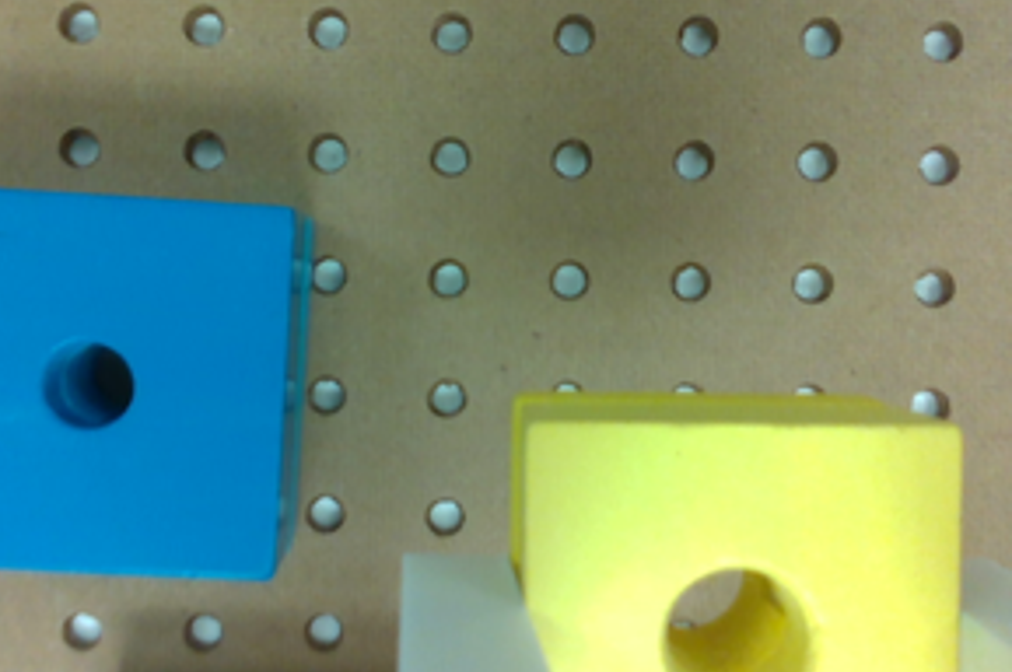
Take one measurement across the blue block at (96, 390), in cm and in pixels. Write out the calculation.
Physical size ≈ 6.6 cm
Edge pixels: (87, 572), (107, 198)
Apparent size = √((107 - 87)² + (572 - 198)²) = 375 px
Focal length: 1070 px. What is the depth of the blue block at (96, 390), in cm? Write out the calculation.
Distance from the camera = focal length · physical size / apparent size = 1070 · 6.6 / 375 = 18.8 cm
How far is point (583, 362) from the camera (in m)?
0.22
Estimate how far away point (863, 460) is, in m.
0.12
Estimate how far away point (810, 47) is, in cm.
22.3
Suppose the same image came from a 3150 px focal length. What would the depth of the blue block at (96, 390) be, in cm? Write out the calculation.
Distance from the camera = focal length · physical size / apparent size = 3150 · 6.6 / 375 = 55.4 cm
